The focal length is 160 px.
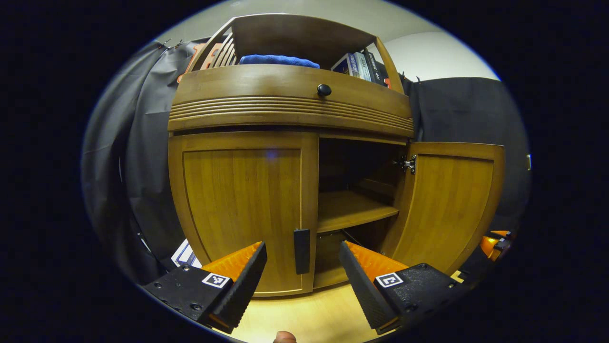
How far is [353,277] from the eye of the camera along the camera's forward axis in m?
0.09

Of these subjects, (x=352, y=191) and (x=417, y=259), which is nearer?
(x=417, y=259)

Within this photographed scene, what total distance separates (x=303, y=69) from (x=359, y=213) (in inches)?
15.23

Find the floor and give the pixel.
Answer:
(305, 315)

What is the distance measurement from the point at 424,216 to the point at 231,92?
488 mm

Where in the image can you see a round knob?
[323, 90]

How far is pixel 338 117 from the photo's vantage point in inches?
9.83

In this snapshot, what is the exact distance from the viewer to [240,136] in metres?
0.22

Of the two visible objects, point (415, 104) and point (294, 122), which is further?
point (415, 104)

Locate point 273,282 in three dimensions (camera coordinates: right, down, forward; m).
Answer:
(-0.079, 0.322, 0.297)

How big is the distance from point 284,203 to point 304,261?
0.16 metres

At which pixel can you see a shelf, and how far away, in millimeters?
[352, 209], 381 millimeters

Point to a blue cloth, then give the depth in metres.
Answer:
(278,60), 0.235 metres

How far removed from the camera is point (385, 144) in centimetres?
39.6

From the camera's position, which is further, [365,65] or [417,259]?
[365,65]

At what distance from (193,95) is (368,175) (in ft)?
1.76

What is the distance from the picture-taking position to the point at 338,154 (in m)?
0.58

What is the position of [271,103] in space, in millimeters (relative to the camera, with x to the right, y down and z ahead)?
(-52, -129, 220)

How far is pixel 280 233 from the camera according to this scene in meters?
0.27

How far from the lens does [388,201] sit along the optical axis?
1.280 feet

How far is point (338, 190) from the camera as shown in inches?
22.62
